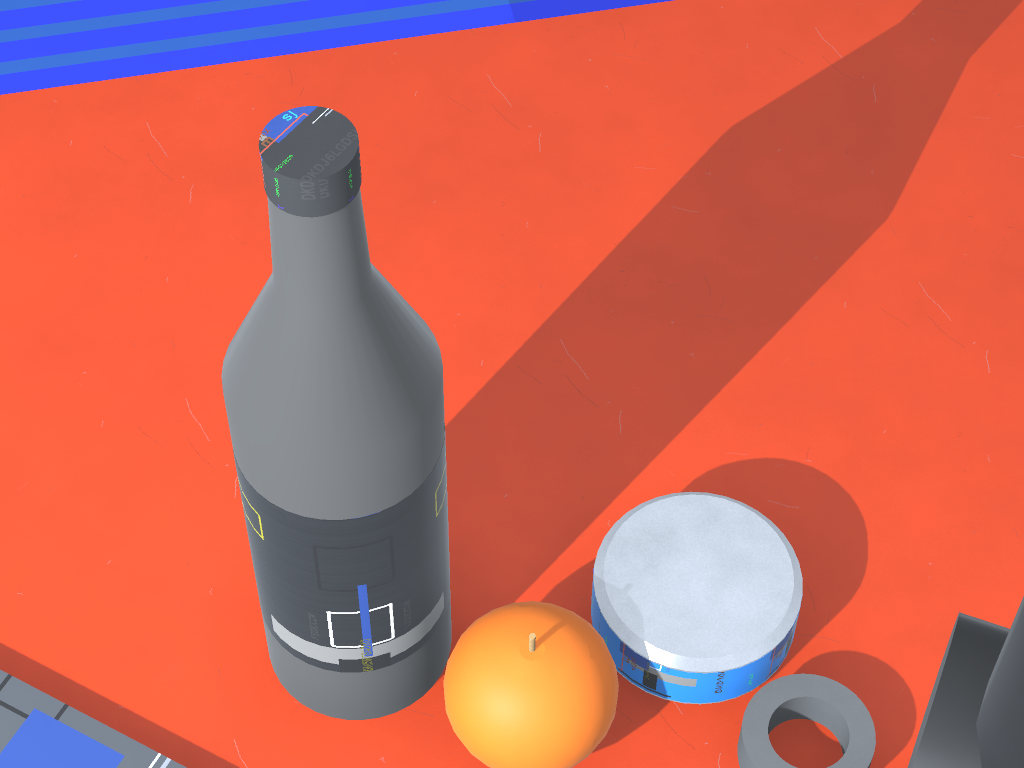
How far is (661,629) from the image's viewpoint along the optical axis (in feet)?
2.77

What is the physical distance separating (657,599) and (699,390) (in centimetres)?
13.6

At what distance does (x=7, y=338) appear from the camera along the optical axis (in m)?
0.97

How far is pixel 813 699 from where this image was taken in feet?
2.78

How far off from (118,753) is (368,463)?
202mm

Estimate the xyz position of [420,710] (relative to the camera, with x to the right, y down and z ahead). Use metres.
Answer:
(-0.037, 0.132, 0.862)

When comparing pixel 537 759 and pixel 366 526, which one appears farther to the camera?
pixel 537 759

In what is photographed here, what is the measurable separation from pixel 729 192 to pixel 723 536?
22.1 centimetres

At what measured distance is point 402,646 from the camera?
2.697ft

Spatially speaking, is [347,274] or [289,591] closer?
[347,274]

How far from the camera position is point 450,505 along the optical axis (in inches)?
36.23

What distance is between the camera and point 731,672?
2.761ft

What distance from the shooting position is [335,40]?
2295mm

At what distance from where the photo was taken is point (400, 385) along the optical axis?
2.320 ft

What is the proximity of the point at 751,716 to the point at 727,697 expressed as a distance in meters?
0.02

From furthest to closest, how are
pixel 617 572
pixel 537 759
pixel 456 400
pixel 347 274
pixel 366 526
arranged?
pixel 456 400, pixel 617 572, pixel 537 759, pixel 366 526, pixel 347 274

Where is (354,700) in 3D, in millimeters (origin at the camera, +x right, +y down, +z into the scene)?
(-63, 126, 846)
